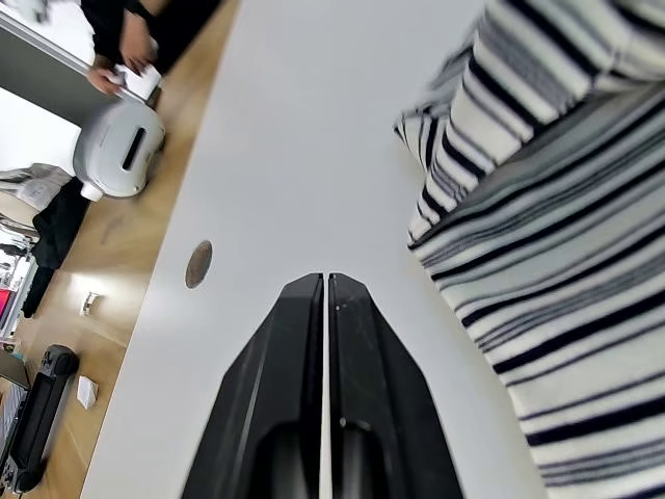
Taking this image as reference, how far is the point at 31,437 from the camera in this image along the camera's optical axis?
0.444 metres

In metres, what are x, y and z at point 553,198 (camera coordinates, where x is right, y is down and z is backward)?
(0.085, -0.028, -0.123)

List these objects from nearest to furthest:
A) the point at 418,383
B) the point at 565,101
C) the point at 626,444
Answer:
the point at 418,383, the point at 626,444, the point at 565,101

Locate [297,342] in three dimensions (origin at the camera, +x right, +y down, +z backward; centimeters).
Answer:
(-0.8, 1.5, -6.5)

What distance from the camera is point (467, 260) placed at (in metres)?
0.137

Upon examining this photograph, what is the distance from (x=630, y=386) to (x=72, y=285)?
0.950 metres

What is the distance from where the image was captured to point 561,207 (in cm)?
12.0

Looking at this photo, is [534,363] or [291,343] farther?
[534,363]

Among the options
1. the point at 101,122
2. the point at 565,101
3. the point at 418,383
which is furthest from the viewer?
the point at 101,122

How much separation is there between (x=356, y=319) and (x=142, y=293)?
16.62 inches

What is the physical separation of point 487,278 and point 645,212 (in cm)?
5.3

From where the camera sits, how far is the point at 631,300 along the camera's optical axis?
0.098m

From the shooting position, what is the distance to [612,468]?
8.7 cm

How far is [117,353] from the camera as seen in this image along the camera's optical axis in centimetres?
39.5

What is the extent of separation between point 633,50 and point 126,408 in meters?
0.446

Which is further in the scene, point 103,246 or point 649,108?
point 103,246

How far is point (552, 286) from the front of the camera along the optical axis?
11.4cm

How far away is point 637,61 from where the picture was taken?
11.1cm

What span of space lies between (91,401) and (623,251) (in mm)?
523

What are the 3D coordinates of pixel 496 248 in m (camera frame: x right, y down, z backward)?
(0.067, -0.008, -0.131)

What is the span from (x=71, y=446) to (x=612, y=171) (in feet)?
1.904

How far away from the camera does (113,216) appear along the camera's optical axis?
0.680 metres

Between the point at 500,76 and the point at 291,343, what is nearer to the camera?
the point at 291,343
